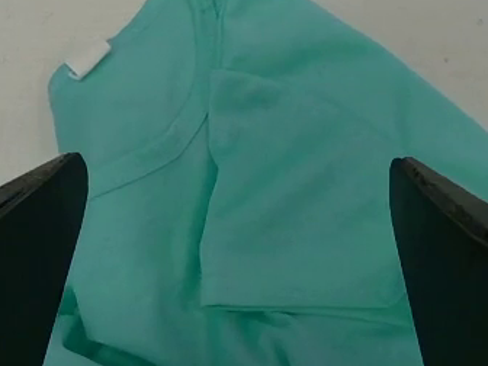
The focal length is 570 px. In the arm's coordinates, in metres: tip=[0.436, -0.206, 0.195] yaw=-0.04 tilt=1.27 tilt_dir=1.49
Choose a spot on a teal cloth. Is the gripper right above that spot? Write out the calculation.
Teal cloth: pixel (234, 308)
Spot straight below the gripper: (218, 251)
Gap right in the image ≈ 0.009 m
Gap up in the image ≈ -0.030 m
Image right, in the arm's axes = (cos(yaw), sin(yaw)) = (cos(-0.04), sin(-0.04)) = (0.999, -0.040)
Image up, in the arm's axes = (-sin(yaw), cos(yaw)) = (0.040, 0.999)
Move = gap right * image right + gap up * image up = 0.009 * (0.999, -0.040) + (-0.030) * (0.040, 0.999) = (0.008, -0.030) m
Goal = tip + move = (0.436, -0.206) + (0.008, -0.030) = (0.444, -0.236) m
Distance to move = sqrt(0.008^2 + (-0.030)^2) = 0.031 m
Lined up (within 0.02 m)? 0.031 >= 0.02, so no
